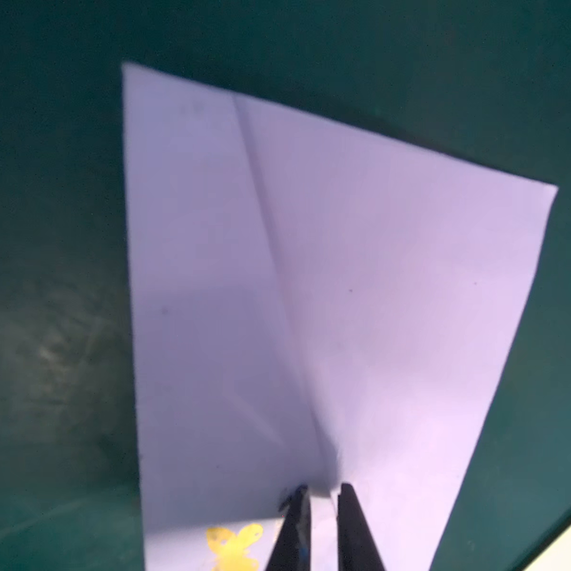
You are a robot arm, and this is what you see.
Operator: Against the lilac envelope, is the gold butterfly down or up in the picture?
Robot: down
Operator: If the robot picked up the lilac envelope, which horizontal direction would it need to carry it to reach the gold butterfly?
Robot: left
